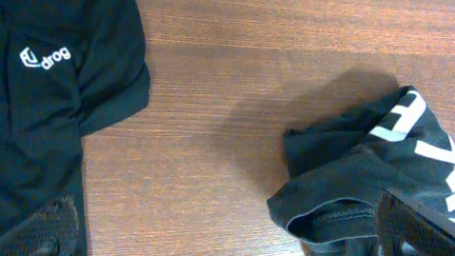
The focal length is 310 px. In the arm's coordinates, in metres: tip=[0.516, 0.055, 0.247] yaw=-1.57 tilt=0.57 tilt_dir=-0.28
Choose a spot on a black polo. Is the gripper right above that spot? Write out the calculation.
Black polo: pixel (35, 77)
Spot straight below the gripper: (186, 146)
Offset right in the image ~ -0.151 m
Offset up in the image ~ 0.068 m
Image right, in the arm's axes = (cos(yaw), sin(yaw)) = (cos(-1.57), sin(-1.57)) = (0.001, -1.000)
Image up, in the arm's axes = (-sin(yaw), cos(yaw)) = (1.000, 0.001)
Move = offset right * image right + offset up * image up = -0.151 * (0.001, -1.000) + 0.068 * (1.000, 0.001) = (0.068, 0.151) m
Goal = tip + move = (0.516, 0.055) + (0.068, 0.151) = (0.584, 0.206) m
Distance to move = sqrt(0.068**2 + 0.151**2) = 0.166 m
Lined up (within 0.02 m)? 0.166 >= 0.02, so no
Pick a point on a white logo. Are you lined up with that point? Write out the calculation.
White logo: pixel (61, 54)
Spot straight below the gripper: (186, 146)
Offset right in the image ~ -0.128 m
Offset up in the image ~ 0.092 m
Image right, in the arm's axes = (cos(yaw), sin(yaw)) = (cos(-1.57), sin(-1.57)) = (0.001, -1.000)
Image up, in the arm's axes = (-sin(yaw), cos(yaw)) = (1.000, 0.001)
Move = offset right * image right + offset up * image up = -0.128 * (0.001, -1.000) + 0.092 * (1.000, 0.001) = (0.092, 0.128) m
Goal = tip + move = (0.516, 0.055) + (0.092, 0.128) = (0.608, 0.183) m
Distance to move = sqrt(0.092**2 + 0.128**2) = 0.158 m
Lined up (within 0.02 m)? 0.158 >= 0.02, so no
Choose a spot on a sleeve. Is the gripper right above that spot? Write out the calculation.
Sleeve: pixel (111, 71)
Spot straight below the gripper: (186, 146)
Offset right in the image ~ -0.079 m
Offset up in the image ~ 0.078 m
Image right, in the arm's axes = (cos(yaw), sin(yaw)) = (cos(-1.57), sin(-1.57)) = (0.001, -1.000)
Image up, in the arm's axes = (-sin(yaw), cos(yaw)) = (1.000, 0.001)
Move = offset right * image right + offset up * image up = -0.079 * (0.001, -1.000) + 0.078 * (1.000, 0.001) = (0.078, 0.079) m
Goal = tip + move = (0.516, 0.055) + (0.078, 0.079) = (0.594, 0.134) m
Distance to move = sqrt(0.078**2 + 0.079**2) = 0.111 m
Lined up (within 0.02 m)? 0.111 >= 0.02, so no
